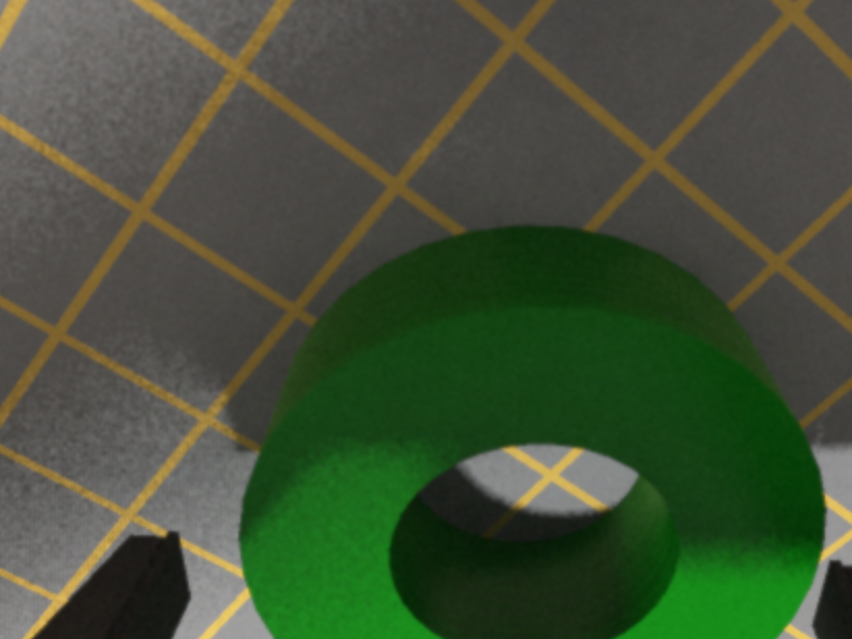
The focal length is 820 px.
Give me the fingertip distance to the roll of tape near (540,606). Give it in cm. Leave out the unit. 1.8
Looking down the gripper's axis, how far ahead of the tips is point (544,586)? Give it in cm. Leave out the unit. 1.3
